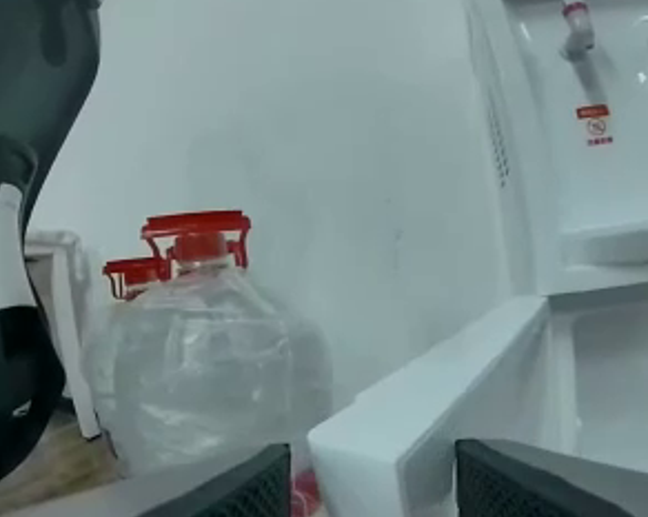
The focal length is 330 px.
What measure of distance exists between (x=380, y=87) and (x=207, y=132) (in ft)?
1.54

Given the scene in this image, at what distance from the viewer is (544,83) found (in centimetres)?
28.2

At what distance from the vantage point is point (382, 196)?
0.64m

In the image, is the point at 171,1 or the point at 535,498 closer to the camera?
the point at 535,498

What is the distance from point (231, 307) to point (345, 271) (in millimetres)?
394

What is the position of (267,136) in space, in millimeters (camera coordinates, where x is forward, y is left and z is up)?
(767, 135, 285)

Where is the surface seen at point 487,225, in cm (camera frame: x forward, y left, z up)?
(55.5, -29.1, 6.4)

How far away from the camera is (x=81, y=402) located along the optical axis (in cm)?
103.6

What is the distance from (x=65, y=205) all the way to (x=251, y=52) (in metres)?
1.03

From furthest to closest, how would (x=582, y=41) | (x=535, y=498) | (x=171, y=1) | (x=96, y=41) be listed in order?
(x=171, y=1), (x=96, y=41), (x=582, y=41), (x=535, y=498)

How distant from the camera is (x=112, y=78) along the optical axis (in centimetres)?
110.0

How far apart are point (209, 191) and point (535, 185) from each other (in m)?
0.76

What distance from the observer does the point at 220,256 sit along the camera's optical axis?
1.160ft

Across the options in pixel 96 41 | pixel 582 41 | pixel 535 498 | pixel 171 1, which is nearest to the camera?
pixel 535 498

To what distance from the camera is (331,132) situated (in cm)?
69.4

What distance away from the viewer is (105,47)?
114.9 centimetres

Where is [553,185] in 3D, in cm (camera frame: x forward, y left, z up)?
(27.1, -21.5, 7.4)

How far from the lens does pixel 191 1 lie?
2.999ft

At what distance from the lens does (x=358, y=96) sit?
665 mm

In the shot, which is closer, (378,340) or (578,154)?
(578,154)

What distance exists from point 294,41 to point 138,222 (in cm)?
68.6

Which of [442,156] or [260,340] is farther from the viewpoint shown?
[442,156]

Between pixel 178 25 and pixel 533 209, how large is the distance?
1166mm
